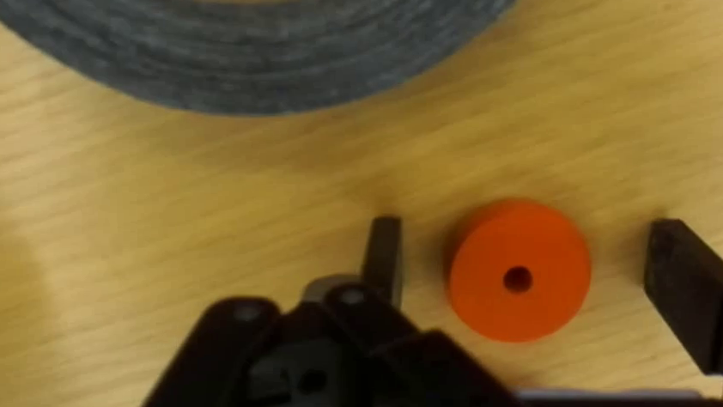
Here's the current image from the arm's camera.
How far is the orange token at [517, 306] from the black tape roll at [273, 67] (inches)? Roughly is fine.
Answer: 4
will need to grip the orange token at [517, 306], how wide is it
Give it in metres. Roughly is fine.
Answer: 0.04
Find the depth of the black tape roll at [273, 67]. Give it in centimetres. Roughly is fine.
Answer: 11
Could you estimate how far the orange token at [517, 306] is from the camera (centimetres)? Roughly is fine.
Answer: 16
